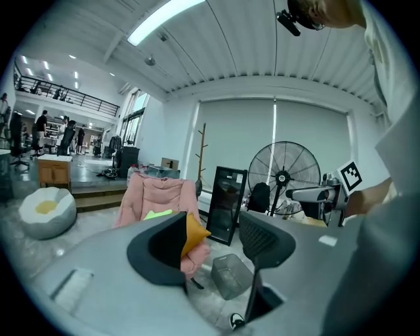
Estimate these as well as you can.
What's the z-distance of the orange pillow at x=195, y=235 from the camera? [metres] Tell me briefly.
Estimated at 0.47 m.
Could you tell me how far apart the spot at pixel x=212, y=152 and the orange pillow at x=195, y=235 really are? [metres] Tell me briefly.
Looks like 1.71 m.
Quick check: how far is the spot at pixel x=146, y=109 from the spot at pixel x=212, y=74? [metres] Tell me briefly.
They're about 2.72 m apart.
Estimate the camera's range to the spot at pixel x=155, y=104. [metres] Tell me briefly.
Around 2.75 m.
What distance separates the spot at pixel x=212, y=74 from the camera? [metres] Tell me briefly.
Close to 1.65 m.
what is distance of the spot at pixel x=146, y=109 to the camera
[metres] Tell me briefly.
The depth is 2.95 m.
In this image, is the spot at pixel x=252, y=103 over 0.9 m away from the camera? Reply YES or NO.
YES
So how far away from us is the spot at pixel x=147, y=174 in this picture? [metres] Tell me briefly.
Close to 1.81 m.
